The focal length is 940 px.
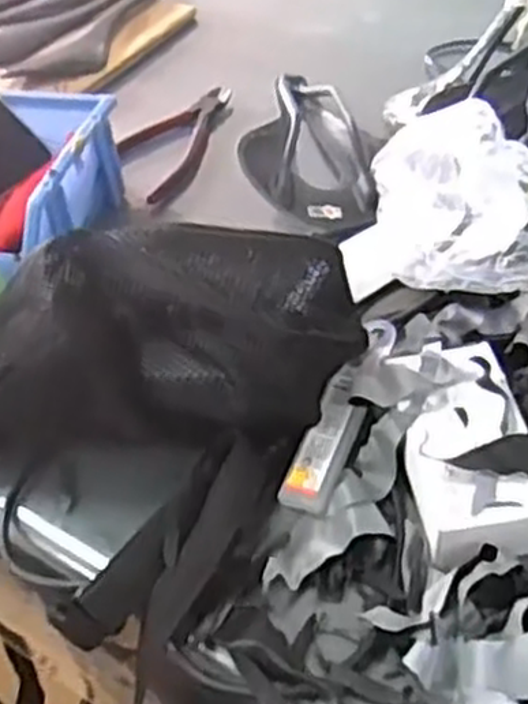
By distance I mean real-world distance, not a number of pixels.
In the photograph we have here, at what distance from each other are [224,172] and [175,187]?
0.166 ft

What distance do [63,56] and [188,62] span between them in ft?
0.411

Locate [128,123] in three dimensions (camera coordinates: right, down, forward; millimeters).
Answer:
(-118, -200, 813)

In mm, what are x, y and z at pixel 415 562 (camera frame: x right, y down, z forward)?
(75, 104, 472)

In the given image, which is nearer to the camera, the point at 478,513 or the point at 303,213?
the point at 478,513

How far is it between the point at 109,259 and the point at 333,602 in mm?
215

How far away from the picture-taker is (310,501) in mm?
506

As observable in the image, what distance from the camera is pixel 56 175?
64.2 cm

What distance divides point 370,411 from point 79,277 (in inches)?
7.06

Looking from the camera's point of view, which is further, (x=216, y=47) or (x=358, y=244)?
(x=216, y=47)

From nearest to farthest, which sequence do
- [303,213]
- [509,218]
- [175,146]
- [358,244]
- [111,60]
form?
[509,218]
[358,244]
[303,213]
[175,146]
[111,60]

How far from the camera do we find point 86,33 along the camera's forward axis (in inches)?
36.94

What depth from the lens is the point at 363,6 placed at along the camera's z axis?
967 mm

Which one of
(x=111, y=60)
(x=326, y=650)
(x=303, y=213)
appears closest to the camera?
(x=326, y=650)

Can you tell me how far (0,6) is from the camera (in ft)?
3.289

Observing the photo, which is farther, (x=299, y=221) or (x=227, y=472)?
(x=299, y=221)

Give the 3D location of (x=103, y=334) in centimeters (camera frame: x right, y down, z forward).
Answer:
(-8.5, -0.9, 50.1)

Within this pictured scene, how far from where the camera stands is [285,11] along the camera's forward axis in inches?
38.89

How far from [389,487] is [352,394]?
53 millimetres

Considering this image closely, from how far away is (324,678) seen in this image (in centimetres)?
43.7

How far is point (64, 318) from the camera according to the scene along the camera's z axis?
0.491 meters

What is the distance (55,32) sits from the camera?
94.4 centimetres
